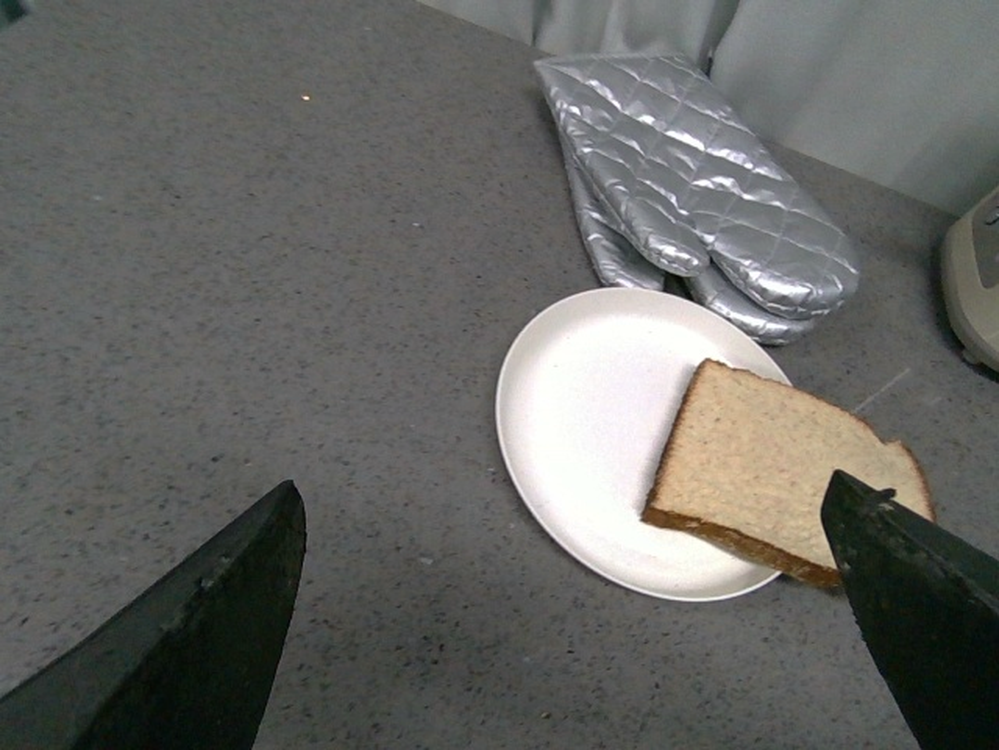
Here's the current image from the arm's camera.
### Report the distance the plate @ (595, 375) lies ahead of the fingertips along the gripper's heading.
About 246 mm along the axis.

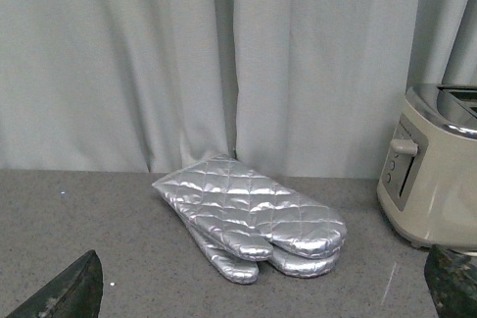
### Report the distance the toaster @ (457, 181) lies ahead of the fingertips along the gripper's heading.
About 322 mm along the axis.

